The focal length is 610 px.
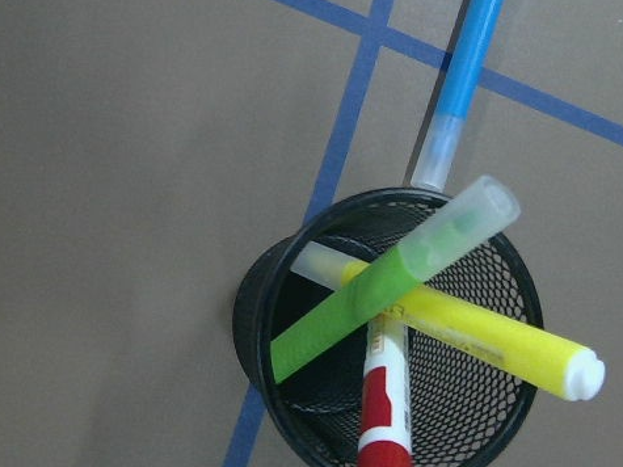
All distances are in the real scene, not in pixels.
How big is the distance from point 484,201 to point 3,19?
21.2 cm

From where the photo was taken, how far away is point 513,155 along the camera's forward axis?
0.302 meters

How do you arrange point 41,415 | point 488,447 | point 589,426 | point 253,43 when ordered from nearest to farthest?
point 488,447, point 41,415, point 253,43, point 589,426

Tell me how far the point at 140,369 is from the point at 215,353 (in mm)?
31

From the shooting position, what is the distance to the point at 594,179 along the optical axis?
0.311 metres

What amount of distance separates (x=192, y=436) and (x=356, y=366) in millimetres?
76

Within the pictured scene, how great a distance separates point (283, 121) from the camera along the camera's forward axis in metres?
0.277

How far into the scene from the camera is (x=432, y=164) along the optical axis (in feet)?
0.922

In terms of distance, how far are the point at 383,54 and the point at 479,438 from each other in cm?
18.1

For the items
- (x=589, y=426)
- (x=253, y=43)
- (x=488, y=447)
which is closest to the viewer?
(x=488, y=447)

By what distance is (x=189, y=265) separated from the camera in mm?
262

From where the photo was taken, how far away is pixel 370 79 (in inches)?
11.35

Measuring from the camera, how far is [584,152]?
1.019 feet

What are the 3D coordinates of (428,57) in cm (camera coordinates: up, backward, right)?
(8.6, -29.6, 5.7)

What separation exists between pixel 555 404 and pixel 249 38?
0.745 ft

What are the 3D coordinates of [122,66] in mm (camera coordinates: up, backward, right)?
(72, -263, -81)

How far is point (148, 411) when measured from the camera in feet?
0.833

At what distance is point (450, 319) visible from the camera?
19.1cm

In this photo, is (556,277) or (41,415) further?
(556,277)

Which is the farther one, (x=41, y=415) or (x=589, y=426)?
(x=589, y=426)

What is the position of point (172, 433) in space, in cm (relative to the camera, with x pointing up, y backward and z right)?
(-8.4, -25.5, -5.8)

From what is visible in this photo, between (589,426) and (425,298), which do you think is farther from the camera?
(589,426)

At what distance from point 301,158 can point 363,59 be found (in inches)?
2.26
